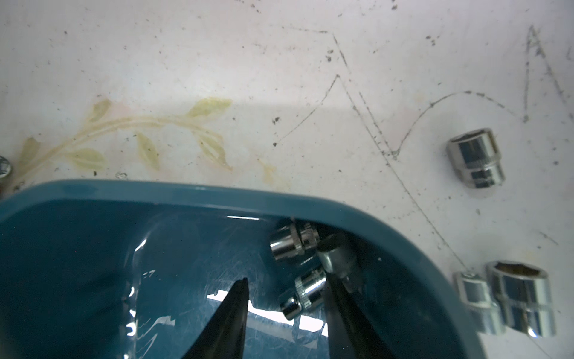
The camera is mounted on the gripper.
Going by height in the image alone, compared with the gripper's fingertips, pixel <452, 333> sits lower.
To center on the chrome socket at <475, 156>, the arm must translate right.
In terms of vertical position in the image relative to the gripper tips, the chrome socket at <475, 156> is further up.
